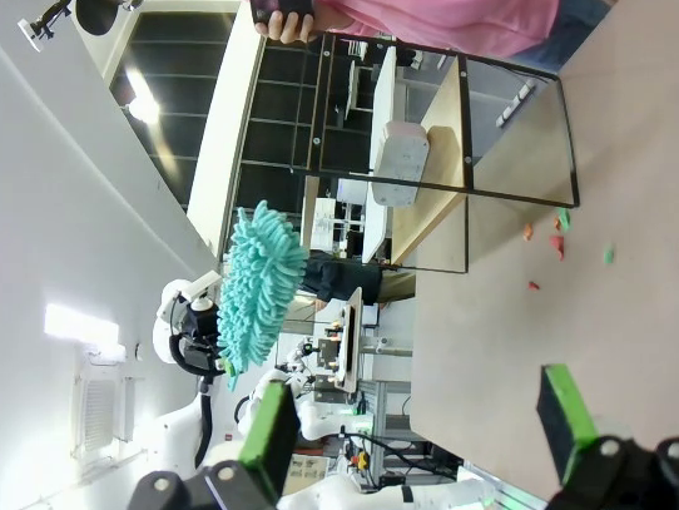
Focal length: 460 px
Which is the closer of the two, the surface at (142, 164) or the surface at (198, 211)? the surface at (142, 164)
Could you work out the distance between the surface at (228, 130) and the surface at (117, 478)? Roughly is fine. 3.9 m
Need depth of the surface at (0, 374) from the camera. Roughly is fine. 1.7 m
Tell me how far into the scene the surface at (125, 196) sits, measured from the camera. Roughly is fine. 3.0 m
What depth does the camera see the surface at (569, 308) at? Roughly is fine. 0.5 m
